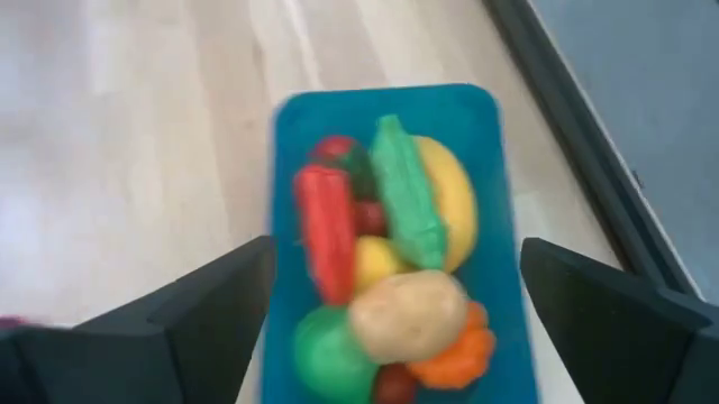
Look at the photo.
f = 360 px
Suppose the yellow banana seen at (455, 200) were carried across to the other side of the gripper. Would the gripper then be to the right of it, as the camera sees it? yes
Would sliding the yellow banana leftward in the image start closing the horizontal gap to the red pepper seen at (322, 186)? yes
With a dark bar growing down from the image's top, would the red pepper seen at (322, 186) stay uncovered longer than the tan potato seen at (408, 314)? no
